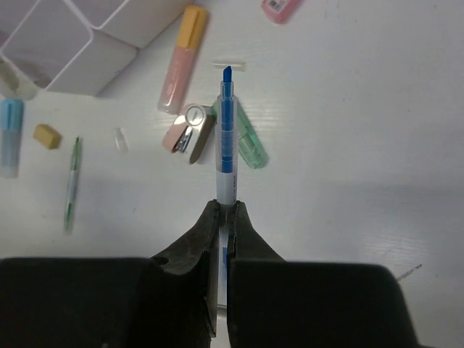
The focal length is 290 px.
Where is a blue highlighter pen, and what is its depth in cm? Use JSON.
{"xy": [11, 106], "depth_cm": 39.5}
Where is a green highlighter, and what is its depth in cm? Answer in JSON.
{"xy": [254, 155], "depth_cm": 30.1}
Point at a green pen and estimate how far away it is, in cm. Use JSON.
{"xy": [73, 179], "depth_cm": 39.1}
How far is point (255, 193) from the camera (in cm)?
31.7
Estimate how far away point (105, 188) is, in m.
0.379
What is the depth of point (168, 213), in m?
0.355
